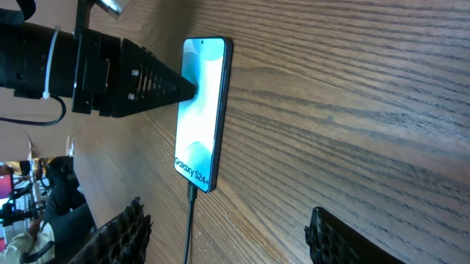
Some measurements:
In its own frame, the gripper should go toward the phone located at [208, 50] by 2.5 cm left and 4.6 cm up.
To be level with the phone located at [208, 50], the gripper must still advance 17.1 cm.
